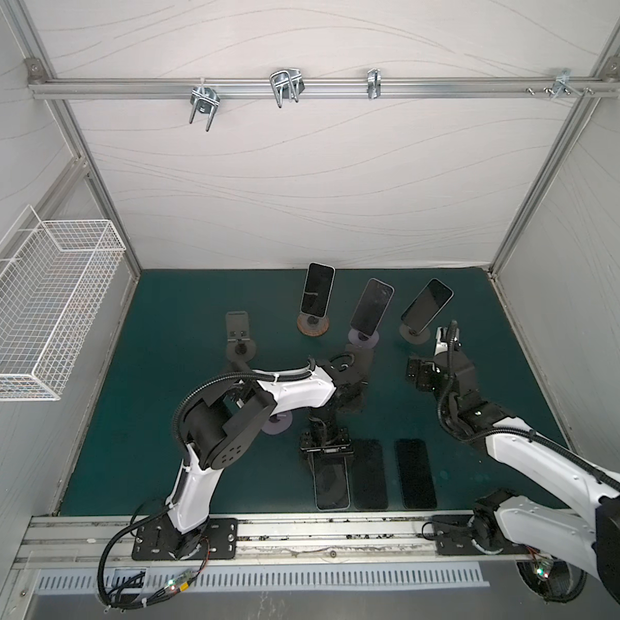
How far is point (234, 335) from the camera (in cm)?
100.1
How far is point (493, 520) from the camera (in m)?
0.657
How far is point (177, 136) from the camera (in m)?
0.932
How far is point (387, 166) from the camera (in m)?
0.983
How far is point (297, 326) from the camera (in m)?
1.094
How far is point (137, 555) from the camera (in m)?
0.735
